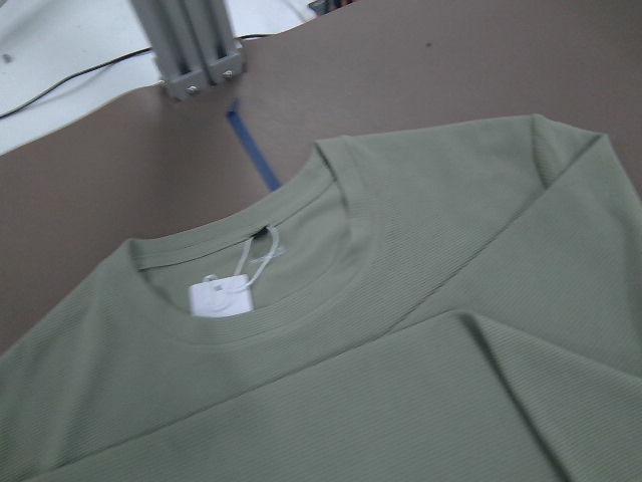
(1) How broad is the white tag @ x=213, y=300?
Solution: About 2.8 centimetres.
